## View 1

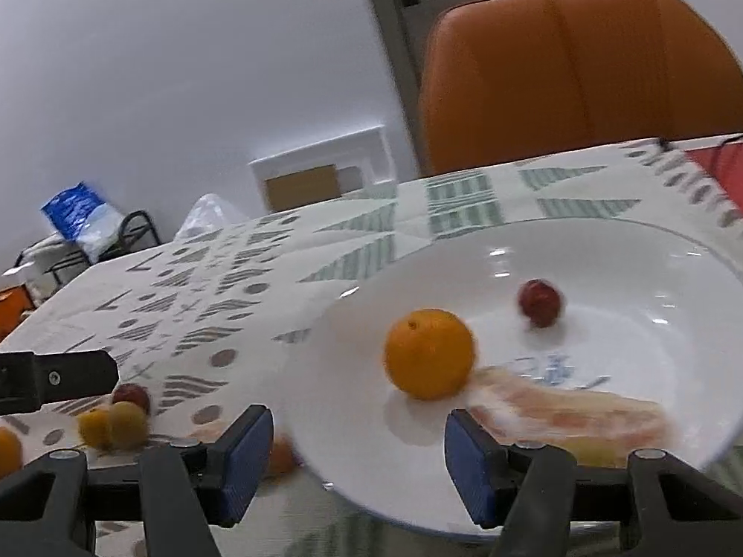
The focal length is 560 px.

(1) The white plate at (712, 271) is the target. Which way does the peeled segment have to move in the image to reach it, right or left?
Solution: right
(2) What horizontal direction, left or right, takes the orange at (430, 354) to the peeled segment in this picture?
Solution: right
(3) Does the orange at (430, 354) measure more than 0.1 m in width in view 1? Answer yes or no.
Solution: no
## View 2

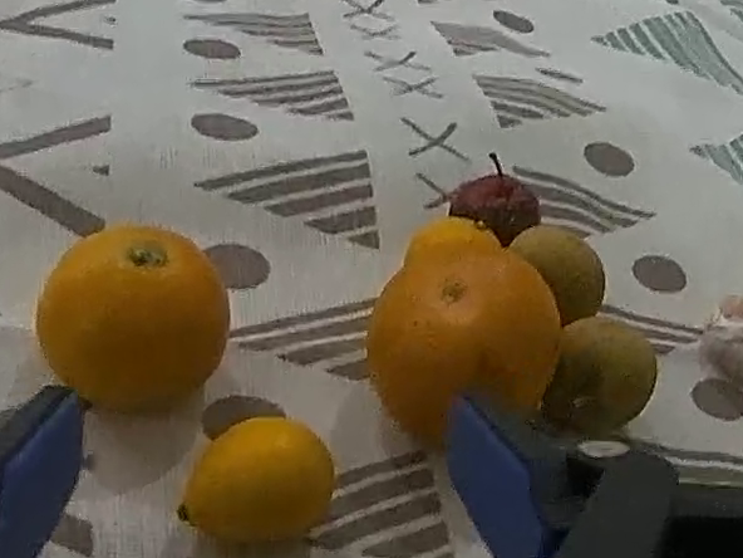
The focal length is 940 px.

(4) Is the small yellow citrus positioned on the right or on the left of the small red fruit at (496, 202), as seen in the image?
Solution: left
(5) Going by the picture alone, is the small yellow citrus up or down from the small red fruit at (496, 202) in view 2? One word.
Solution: down
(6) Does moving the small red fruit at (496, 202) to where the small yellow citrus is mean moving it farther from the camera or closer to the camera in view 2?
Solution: closer
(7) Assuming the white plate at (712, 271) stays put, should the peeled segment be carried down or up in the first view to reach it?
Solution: up
